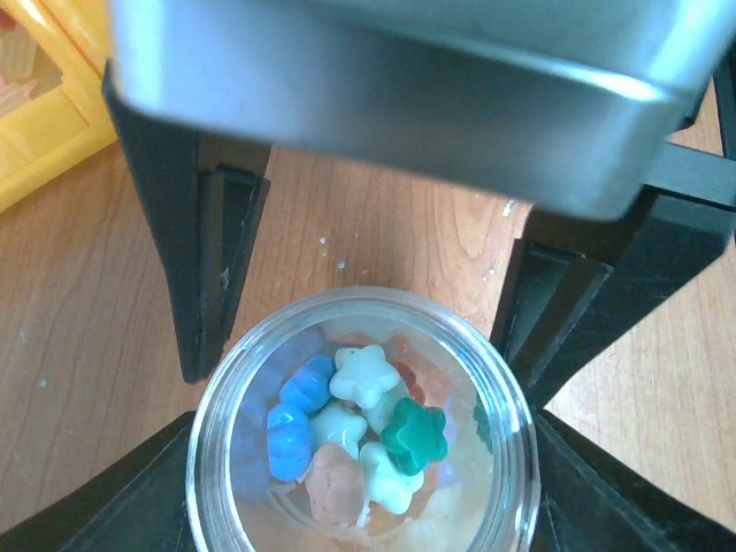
Compute the depth of the candies located at (338,428) in camera coordinates. I need it in meters. Answer: 0.147 m
Distance from camera to the spot at (459,350): does it exceed 0.05 m? Return a boolean. Answer: true
How much further from the lens than the spot at (153,137) is the spot at (342,254)? I need it in meters. Answer: 0.132 m
Ranking the spot at (334,296) and the spot at (521,299) by distance from the camera, which comes out farther? Answer: the spot at (521,299)
How far does the camera sit from the spot at (492,407)? I need it in meters. Answer: 0.092 m
Please estimate how far the candies located at (338,428) lies from the spot at (459,350). I need it in meters. Answer: 0.066 m
Depth of the spot at (145,284) from the viewer? I need it in meters. Answer: 0.213 m
Can you measure the spot at (521,299) to the spot at (492,407)? I need it in meters. Answer: 0.052 m
